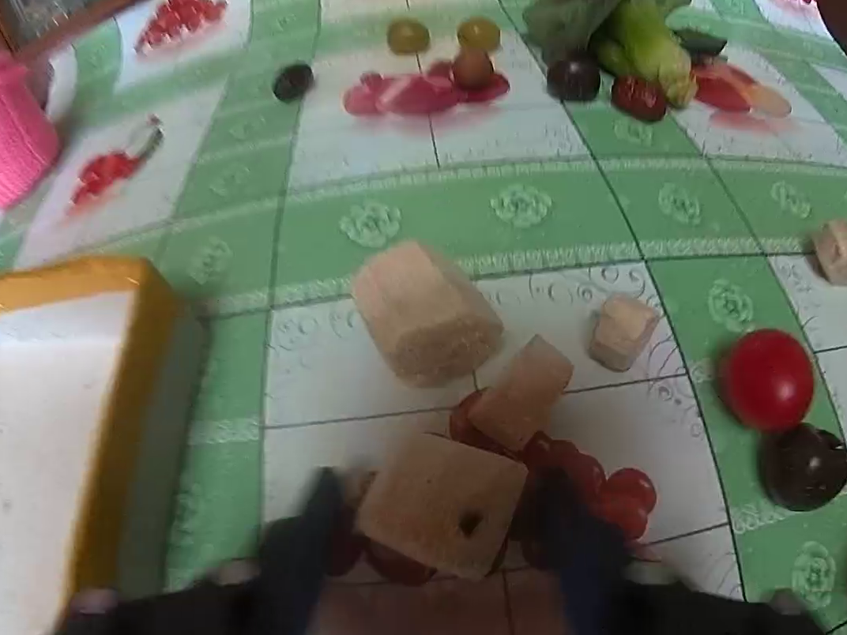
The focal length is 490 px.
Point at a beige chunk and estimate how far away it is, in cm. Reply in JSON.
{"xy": [439, 505], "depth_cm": 9.8}
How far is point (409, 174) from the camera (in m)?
0.194
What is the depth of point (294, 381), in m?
0.151
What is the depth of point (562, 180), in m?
0.186
